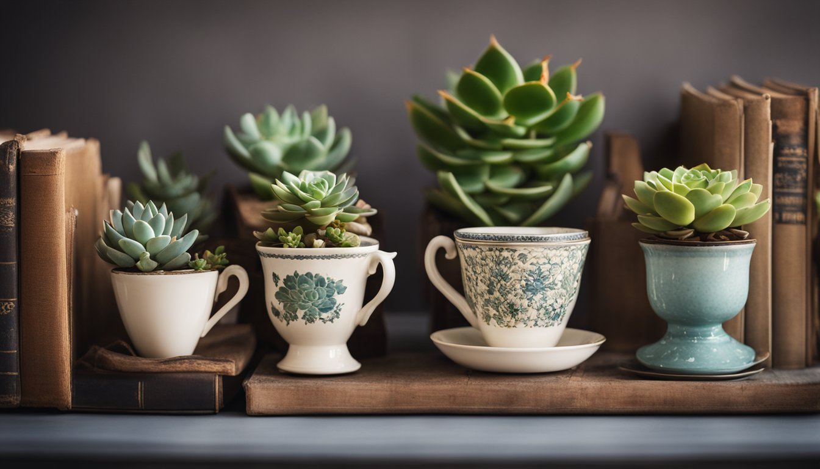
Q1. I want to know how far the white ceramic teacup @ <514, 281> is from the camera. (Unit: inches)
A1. 40.8 inches

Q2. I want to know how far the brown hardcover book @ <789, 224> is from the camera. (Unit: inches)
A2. 43.0 inches

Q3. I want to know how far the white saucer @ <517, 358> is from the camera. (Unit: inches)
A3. 40.6 inches

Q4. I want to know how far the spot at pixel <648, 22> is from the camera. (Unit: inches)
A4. 53.3 inches

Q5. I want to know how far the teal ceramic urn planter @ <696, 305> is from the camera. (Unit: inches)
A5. 40.8 inches

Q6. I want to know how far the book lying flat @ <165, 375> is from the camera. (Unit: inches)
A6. 40.1 inches

